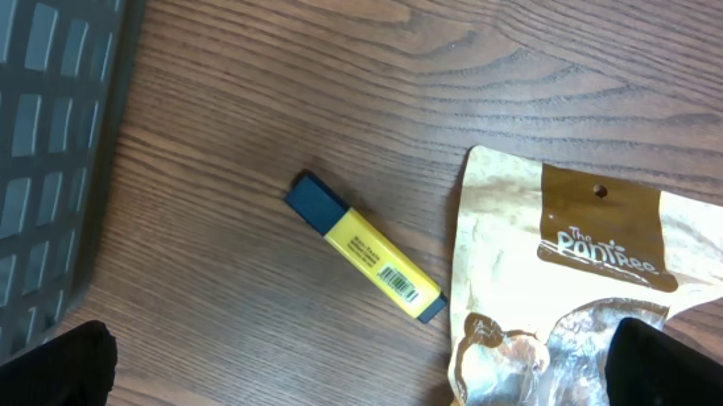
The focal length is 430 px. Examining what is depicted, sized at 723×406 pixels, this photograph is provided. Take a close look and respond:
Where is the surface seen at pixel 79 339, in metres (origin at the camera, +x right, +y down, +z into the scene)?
(-0.054, 0.026, 0.080)

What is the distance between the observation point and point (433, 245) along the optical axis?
0.884ft

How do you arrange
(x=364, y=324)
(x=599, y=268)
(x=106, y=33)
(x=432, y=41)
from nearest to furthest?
1. (x=106, y=33)
2. (x=599, y=268)
3. (x=432, y=41)
4. (x=364, y=324)

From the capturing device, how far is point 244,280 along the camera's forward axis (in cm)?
27.8

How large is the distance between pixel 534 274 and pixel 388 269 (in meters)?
0.080

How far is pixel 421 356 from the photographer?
0.281 m

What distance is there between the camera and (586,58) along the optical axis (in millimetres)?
250

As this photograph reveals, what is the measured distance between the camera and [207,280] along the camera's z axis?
27.9cm

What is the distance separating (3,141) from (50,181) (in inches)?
1.60

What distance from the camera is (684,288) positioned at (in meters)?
0.228

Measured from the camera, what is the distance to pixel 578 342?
0.808ft

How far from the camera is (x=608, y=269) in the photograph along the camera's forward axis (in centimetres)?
22.9

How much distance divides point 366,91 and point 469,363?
0.174 meters

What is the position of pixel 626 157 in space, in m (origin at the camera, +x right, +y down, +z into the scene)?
(0.155, -0.027, 0.257)

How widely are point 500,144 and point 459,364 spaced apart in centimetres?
13.5

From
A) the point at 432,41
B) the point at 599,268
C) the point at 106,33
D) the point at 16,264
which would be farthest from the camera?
the point at 432,41

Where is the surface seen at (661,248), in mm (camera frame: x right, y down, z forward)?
(163, 25, 239)

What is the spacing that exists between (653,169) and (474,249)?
118 mm

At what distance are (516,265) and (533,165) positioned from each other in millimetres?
62

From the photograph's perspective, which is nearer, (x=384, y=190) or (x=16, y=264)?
(x=16, y=264)

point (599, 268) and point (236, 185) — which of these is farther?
point (236, 185)

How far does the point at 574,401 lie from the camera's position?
25.2 centimetres
